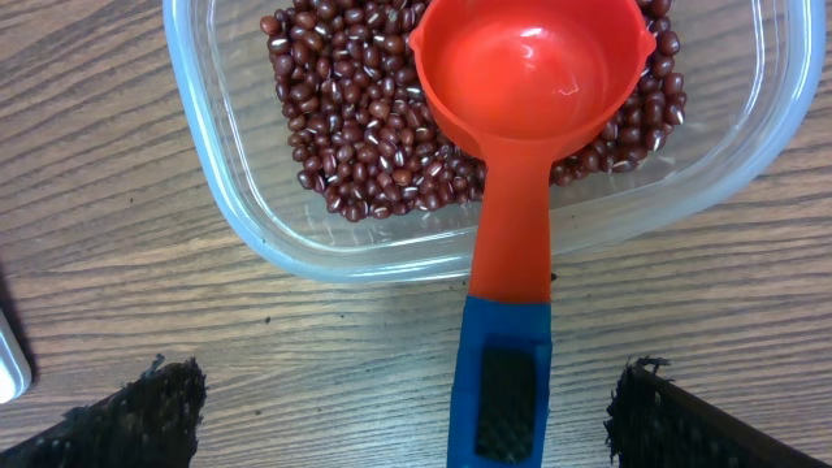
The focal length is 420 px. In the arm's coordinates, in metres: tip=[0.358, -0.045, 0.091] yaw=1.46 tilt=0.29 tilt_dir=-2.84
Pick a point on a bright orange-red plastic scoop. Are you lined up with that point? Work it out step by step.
Bright orange-red plastic scoop: pixel (529, 64)
Going straight down, the gripper lands at: (439, 275)
Gap right in the picture ~ 0.031 m
Gap up in the picture ~ 0.083 m
Picture right, in the arm's axes = (cos(yaw), sin(yaw)) = (cos(1.46), sin(1.46)) = (0.111, 0.994)
Picture up, in the arm's axes = (-sin(yaw), cos(yaw)) = (-0.994, 0.111)
Move = gap right * picture right + gap up * picture up = 0.031 * (0.111, 0.994) + 0.083 * (-0.994, 0.111) = (-0.079, 0.040) m
Goal = tip + move = (0.358, -0.045) + (-0.079, 0.040) = (0.279, -0.005) m
Length of the move = sqrt((-0.079)**2 + 0.040**2) = 0.089 m
Lined up (within 0.02 m)? 0.089 >= 0.02, so no
